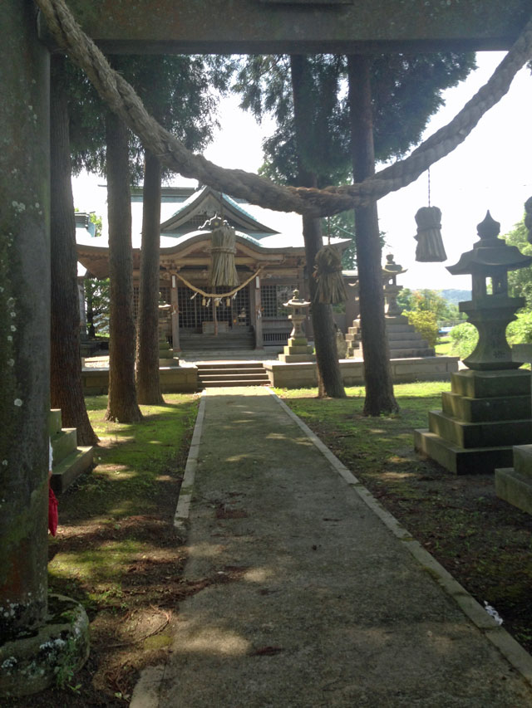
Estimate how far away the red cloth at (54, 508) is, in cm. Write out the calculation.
Edge pixels: (52, 489), (52, 536)
True size ≈ 31.3 cm
Apparent size = 536 - 489 = 47 px
Focal length ≈ 560 px
Distance from the camera = focal length * true size / apparent size = 560 * 31.3 / 47 = 372.9 cm
